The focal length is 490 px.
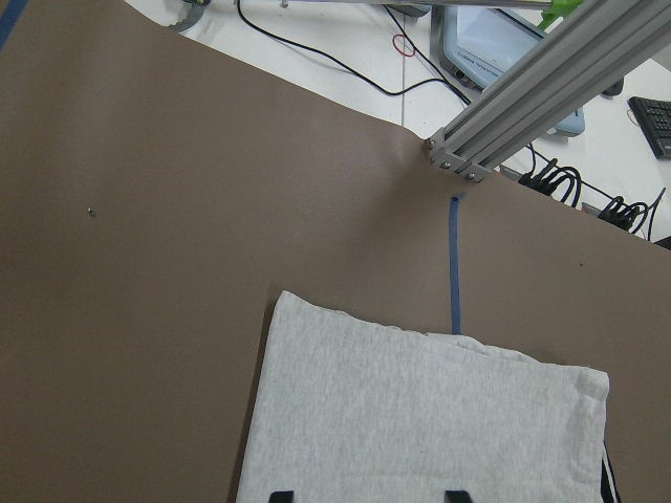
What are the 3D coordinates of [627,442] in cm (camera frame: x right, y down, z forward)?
(29.0, 18.7, 48.2)

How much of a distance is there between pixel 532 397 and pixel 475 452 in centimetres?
8.8

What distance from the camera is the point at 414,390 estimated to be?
388 mm

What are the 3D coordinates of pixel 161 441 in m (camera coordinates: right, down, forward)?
(-0.104, 0.112, 0.292)

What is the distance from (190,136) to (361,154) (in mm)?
159

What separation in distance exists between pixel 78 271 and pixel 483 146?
14.28 inches

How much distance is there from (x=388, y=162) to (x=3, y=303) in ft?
1.088

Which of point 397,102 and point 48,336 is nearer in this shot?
point 48,336

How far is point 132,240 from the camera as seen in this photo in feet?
1.082

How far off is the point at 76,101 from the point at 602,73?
1.302ft

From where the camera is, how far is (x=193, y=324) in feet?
1.074

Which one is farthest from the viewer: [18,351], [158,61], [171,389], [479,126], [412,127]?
[412,127]

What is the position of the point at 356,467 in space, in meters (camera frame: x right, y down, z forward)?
(0.015, 0.150, 0.342)

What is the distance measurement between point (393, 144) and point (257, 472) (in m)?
0.323

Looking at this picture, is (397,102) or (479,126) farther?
(397,102)

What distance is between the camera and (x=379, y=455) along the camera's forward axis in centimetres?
35.3

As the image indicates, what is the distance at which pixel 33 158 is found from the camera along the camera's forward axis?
319 mm

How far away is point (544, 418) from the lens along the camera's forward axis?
0.441 m

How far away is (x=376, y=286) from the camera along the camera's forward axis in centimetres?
41.1

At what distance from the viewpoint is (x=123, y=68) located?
1.234 ft

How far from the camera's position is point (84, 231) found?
12.50 inches

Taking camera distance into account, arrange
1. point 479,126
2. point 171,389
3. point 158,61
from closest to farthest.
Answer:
1. point 171,389
2. point 158,61
3. point 479,126

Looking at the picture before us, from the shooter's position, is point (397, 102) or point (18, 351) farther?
point (397, 102)
